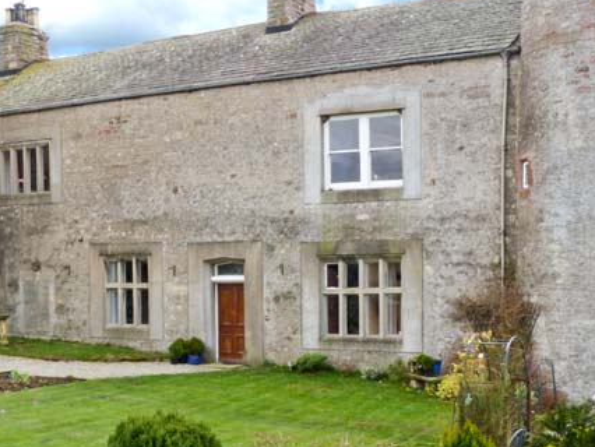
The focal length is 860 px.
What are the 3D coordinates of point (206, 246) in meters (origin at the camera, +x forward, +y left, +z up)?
(20.94, 2.24, -0.56)

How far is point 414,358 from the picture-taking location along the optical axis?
18.2 metres

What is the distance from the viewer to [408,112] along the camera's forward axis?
18602 millimetres

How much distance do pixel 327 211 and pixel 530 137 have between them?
15.9 ft

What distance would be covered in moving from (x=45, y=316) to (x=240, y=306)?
6.23 meters

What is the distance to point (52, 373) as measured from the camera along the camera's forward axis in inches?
727

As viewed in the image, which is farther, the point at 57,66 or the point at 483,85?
the point at 57,66

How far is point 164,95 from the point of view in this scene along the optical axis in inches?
850

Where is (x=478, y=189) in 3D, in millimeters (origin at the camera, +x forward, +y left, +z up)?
(17797, -3739, 707)

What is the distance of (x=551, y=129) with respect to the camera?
16.3 m

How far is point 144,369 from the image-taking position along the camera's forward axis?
1952 centimetres

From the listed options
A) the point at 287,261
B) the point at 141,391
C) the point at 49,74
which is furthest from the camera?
the point at 49,74

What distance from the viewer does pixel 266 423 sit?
45.5 feet

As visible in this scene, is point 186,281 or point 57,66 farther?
point 57,66

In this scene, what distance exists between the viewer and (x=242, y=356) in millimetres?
20636

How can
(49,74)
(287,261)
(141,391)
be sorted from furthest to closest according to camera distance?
1. (49,74)
2. (287,261)
3. (141,391)

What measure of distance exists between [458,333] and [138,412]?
23.1 ft

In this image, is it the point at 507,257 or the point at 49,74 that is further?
the point at 49,74

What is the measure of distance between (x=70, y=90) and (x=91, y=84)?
664 millimetres

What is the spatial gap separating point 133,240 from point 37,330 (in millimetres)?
4227

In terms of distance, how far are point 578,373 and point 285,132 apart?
844cm

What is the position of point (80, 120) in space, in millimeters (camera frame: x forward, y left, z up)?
(22974, 5843, 2762)

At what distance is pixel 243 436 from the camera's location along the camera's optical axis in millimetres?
12762
